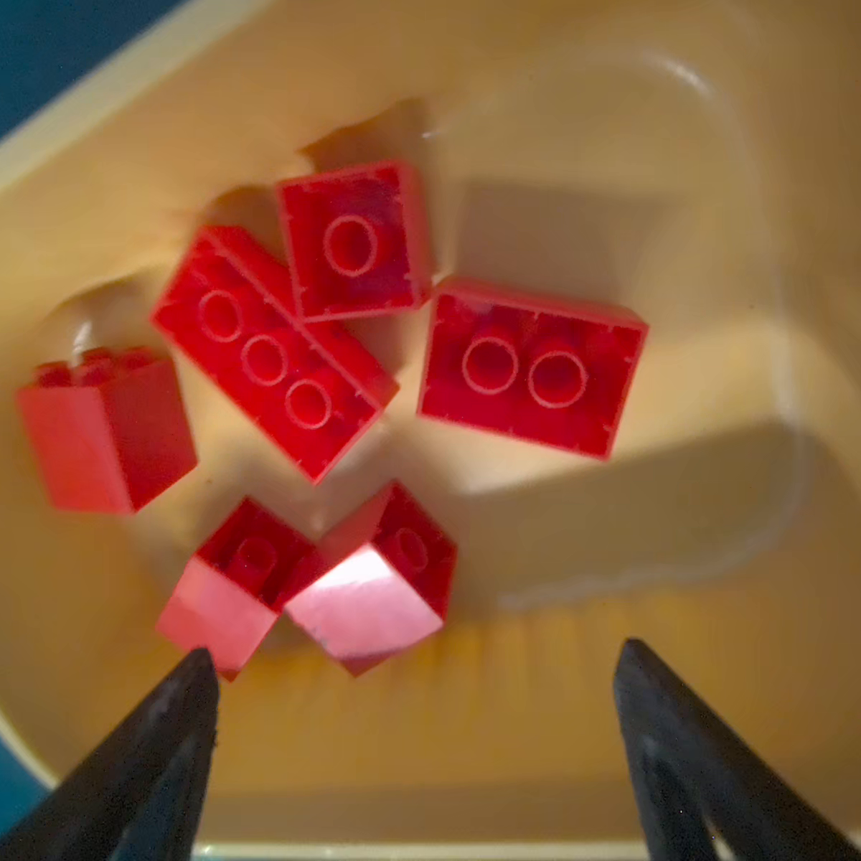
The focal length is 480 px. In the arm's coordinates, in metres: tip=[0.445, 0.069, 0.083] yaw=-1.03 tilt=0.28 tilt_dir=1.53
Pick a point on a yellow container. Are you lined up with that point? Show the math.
Yellow container: at (806, 177)
Going straight down, the gripper lands at: (451, 510)
Offset right in the image ≈ 0.077 m
Offset up in the image ≈ 0.091 m
Image right, in the arm's axes = (cos(yaw), sin(yaw)) = (cos(-1.03), sin(-1.03)) = (0.515, -0.857)
Image up, in the arm's axes = (-sin(yaw), cos(yaw)) = (0.857, 0.515)
Move = offset right × image right + offset up × image up = 0.077 × (0.515, -0.857) + 0.091 × (0.857, 0.515) = (0.118, -0.019) m
Target = tip + move = (0.445, 0.069) + (0.118, -0.019) = (0.563, 0.050) m
Length of the move = √(0.118² + (-0.019)²) = 0.120 m
Lined up (within 0.02 m)? 0.120 ≥ 0.02, so no
